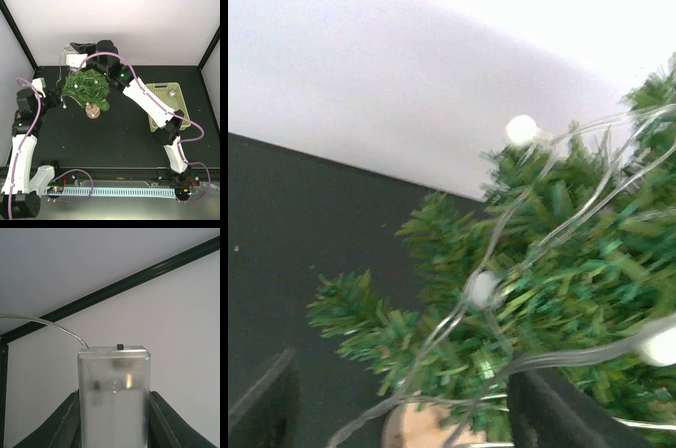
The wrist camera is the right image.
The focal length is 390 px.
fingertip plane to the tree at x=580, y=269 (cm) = 3.2
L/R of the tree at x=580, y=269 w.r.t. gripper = right
